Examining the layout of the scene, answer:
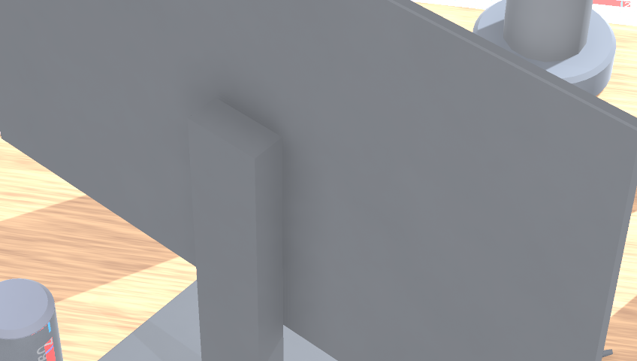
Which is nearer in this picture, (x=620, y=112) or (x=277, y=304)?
(x=620, y=112)

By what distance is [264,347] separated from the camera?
1120 mm

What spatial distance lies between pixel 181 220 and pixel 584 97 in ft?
1.314

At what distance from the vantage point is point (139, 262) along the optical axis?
4.307 ft

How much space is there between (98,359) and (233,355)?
0.146m

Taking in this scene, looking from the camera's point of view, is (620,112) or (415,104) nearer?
(620,112)

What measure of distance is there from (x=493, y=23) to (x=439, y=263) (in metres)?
0.543

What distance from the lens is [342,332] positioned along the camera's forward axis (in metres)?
1.085

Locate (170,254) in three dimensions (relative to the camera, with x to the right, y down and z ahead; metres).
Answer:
(-0.117, 0.058, 1.319)

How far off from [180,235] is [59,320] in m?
0.165

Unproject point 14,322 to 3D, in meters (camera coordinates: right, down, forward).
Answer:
(-0.199, 0.093, 1.091)

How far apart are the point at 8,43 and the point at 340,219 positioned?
0.303m

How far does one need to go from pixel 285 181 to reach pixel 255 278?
0.243ft

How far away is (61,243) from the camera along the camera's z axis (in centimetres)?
132.6

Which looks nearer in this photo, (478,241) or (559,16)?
(478,241)

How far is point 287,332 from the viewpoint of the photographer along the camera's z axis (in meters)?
1.249

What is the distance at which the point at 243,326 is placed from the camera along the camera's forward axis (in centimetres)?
111.1

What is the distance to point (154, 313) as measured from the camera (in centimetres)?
127.5

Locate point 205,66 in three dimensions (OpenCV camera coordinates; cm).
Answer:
(-6.9, -7.0, 102.3)

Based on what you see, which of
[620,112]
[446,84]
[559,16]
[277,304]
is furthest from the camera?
[559,16]

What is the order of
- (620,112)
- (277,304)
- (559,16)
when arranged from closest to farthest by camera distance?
(620,112) < (277,304) < (559,16)

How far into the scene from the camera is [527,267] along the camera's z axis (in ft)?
3.015

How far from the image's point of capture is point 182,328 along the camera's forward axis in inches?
49.27
